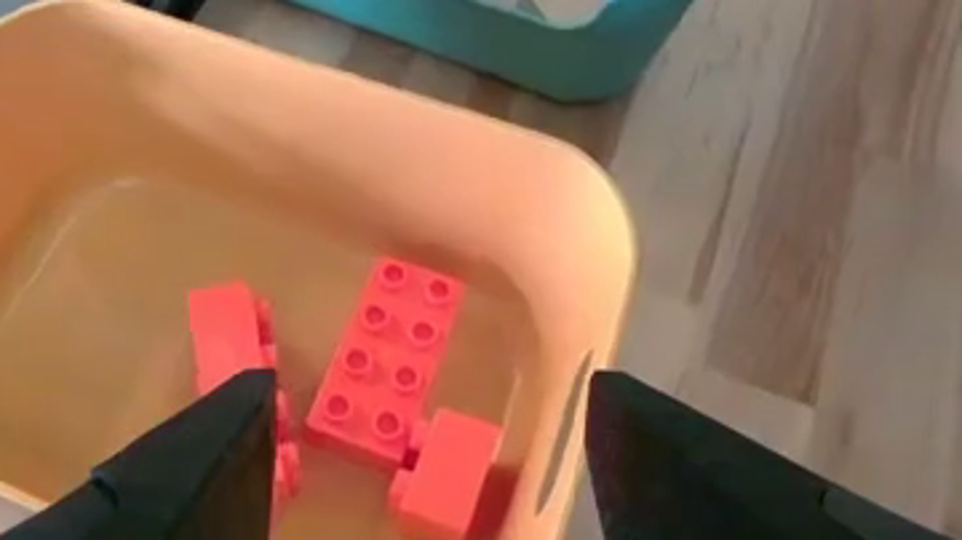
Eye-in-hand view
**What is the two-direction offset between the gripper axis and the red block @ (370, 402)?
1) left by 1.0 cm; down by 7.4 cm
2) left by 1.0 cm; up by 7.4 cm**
1

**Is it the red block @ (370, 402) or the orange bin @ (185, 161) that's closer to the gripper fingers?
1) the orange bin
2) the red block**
2

